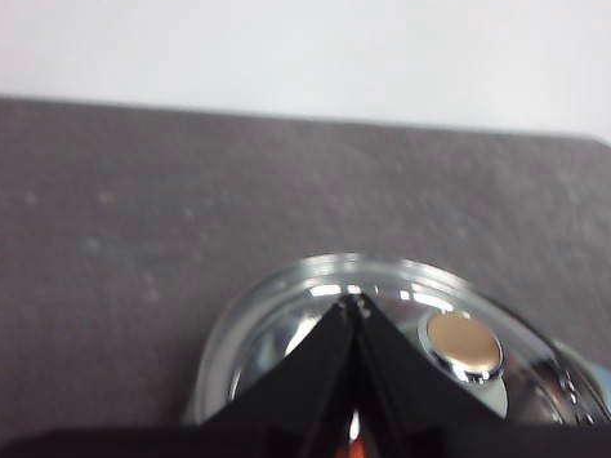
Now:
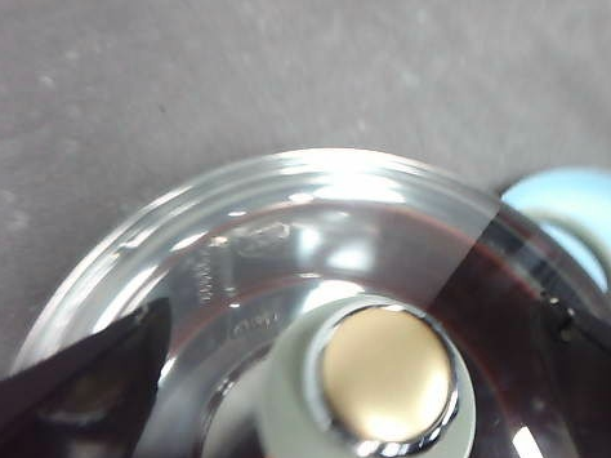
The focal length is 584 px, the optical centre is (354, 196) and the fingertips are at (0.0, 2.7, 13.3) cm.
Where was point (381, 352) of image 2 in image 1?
[459, 337]
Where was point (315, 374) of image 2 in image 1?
[425, 339]
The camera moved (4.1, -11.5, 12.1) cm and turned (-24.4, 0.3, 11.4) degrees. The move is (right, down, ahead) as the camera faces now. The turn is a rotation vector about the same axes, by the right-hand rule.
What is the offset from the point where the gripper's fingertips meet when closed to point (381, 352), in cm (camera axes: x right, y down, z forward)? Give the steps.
Same point in image 1: (459, 337)
Lens distortion: small
Corrected for the turn = (459, 337) rotated by (24.4, -0.3, -11.4) degrees = (456, 63)
Disparity in y = 63 - 352 = -289 px
Pixels from centre = 63 - 196 = -133 px
Depth = (focal length * move down - pixels from centre * move ahead) / disparity = (584 * (-11.5) - (-133) * 12.1) / (-289) = (-6716 - (-1609.3)) / (-289) = -5106.7 / (-289) = 17.7 cm
Right of the camera = (x - centre x) * depth / focal length = (381 - 354) * 17.7 / 584 = 0.8 cm
Down from the camera = (y - centre y) * depth / focal length = (352 - 196) * 17.7 / 584 = 4.7 cm
Offset = (right, down, depth) - fingertips = (0.8, 4.7, 17.7) - (0.0, 2.7, 13.3) = (0.8, 2.0, 4.4) cm
Between the fingers? no
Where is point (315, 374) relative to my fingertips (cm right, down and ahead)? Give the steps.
Same point in image 1: (425, 339)
Lens distortion: small
Corrected for the turn = (425, 339) rotated by (24.4, -0.3, -11.4) degrees = (423, 71)
Disparity in y = 71 - 374 = -303 px
Pixels from centre = 71 - 196 = -125 px
Depth = (focal length * move down - pixels from centre * move ahead) / disparity = (584 * (-11.5) - (-125) * 12.1) / (-303) = (-6716 - (-1512.5)) / (-303) = -5203.5 / (-303) = 17.2 cm
Right of the camera = (x - centre x) * depth / focal length = (315 - 354) * 17.2 / 584 = -1.1 cm
Down from the camera = (y - centre y) * depth / focal length = (374 - 196) * 17.2 / 584 = 5.2 cm
Offset = (right, down, depth) - fingertips = (-1.1, 5.2, 17.2) - (0.0, 2.7, 13.3) = (-1.1, 2.5, 3.9) cm
Between the fingers? no
